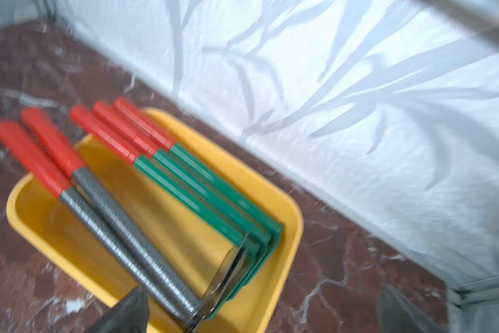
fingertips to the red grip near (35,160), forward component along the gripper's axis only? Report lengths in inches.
About 7.7 inches.
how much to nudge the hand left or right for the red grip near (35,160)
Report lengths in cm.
28.7 centimeters to the left.
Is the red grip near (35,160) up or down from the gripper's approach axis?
Down.
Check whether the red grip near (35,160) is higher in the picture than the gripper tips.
Yes.
